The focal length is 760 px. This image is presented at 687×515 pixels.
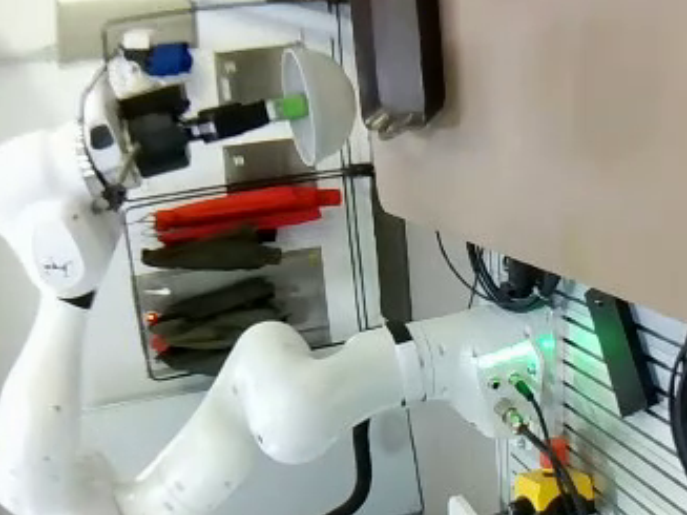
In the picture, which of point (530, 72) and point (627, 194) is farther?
point (530, 72)

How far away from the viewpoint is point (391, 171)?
1.08 m

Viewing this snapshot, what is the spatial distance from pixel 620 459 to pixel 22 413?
2.257ft

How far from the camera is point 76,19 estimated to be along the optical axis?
4.09m

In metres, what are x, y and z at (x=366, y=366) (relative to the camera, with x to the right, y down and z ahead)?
(0.028, 0.138, 0.961)

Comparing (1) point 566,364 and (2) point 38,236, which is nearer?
(2) point 38,236

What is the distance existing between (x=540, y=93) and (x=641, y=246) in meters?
0.17

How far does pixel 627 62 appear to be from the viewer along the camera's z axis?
0.47 m

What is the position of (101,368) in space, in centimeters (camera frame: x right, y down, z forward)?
(-148.9, 64.1, 448.2)

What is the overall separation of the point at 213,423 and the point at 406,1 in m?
0.56

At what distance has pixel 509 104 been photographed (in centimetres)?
66.2

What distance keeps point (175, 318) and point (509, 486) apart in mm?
3648

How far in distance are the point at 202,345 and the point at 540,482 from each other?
12.737ft

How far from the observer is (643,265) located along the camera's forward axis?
490 millimetres

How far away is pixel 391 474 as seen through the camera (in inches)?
189.93

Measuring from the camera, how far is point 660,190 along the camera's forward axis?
1.508ft

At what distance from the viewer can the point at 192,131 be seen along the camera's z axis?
0.76 m

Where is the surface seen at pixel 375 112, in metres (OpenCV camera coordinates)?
(0.040, -0.202, 1.050)

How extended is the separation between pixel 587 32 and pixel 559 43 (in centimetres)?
4.2

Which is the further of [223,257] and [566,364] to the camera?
[223,257]

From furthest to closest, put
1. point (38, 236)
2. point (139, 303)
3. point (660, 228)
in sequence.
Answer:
1. point (139, 303)
2. point (38, 236)
3. point (660, 228)

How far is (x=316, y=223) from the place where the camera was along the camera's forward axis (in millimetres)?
4618

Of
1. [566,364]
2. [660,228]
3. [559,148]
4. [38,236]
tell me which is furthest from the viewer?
[566,364]
